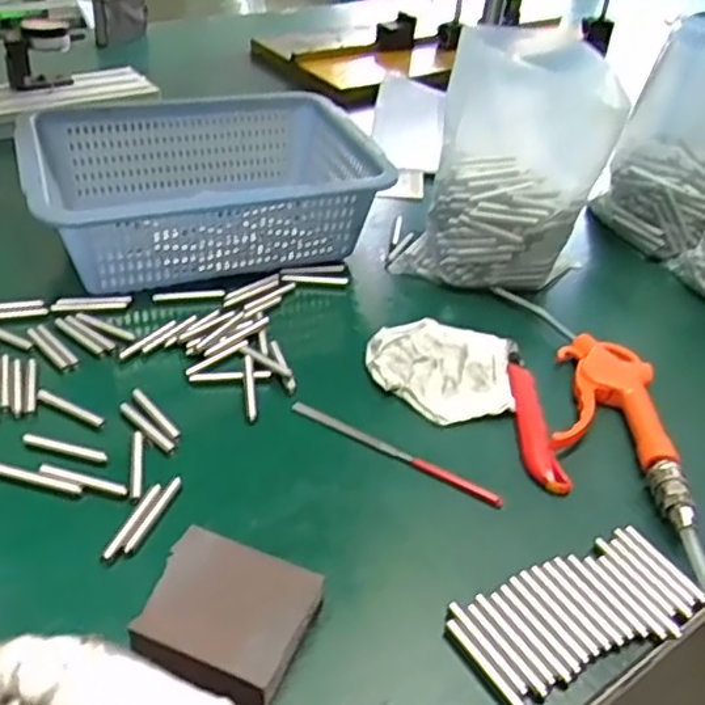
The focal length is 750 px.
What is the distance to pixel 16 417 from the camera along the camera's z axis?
514mm

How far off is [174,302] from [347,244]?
0.167 metres

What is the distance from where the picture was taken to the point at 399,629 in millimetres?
404

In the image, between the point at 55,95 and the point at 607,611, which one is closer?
the point at 607,611

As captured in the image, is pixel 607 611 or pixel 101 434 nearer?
pixel 607 611

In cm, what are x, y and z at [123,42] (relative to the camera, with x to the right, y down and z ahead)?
(-37.0, -50.1, 121.8)

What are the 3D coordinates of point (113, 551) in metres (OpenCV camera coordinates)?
(-0.135, 0.112, 0.425)

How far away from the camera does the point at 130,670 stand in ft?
0.939

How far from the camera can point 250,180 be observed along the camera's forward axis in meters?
0.821

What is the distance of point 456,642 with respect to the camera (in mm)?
400

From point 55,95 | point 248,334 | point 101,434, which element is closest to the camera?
point 101,434

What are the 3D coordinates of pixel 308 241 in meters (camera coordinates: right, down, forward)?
(-0.040, -0.100, 0.682)

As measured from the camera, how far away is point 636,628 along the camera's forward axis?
0.410 metres

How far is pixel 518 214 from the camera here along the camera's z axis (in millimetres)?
633

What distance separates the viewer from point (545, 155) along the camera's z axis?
0.647 metres

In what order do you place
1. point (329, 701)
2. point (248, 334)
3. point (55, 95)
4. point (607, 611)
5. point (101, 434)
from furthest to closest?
point (55, 95) > point (248, 334) > point (101, 434) > point (607, 611) > point (329, 701)

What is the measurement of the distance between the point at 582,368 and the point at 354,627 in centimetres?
28.1

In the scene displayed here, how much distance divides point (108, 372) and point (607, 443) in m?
0.369

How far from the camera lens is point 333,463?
0.501 meters

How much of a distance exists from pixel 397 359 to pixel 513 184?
7.99 inches

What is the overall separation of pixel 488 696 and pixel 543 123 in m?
0.441

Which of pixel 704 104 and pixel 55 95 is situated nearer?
pixel 704 104

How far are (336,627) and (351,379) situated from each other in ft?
0.712
